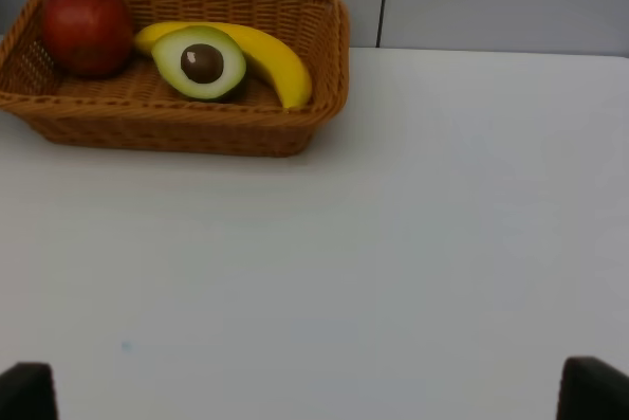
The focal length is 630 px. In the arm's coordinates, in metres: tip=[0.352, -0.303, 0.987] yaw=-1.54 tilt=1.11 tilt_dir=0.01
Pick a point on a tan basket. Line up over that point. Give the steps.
Tan basket: at (163, 130)
Spot straight below the gripper: below the picture
Error right in the picture ≈ -0.096 m
Error up in the picture ≈ 0.346 m
Picture right, in the arm's axes = (cos(yaw), sin(yaw)) = (cos(-1.54), sin(-1.54)) = (0.031, -1.000)
Picture up, in the arm's axes = (-sin(yaw), cos(yaw)) = (1.000, 0.031)
Move = error right × picture right + error up × picture up = -0.096 × (0.031, -1.000) + 0.346 × (1.000, 0.031) = (0.343, 0.107) m
Target = tip + move = (0.352, -0.303) + (0.343, 0.107) = (0.695, -0.196) m
Distance to move = √(0.343² + 0.107²) = 0.359 m
Lined up already (within 0.02 m)? 0.359 ≥ 0.02, so no
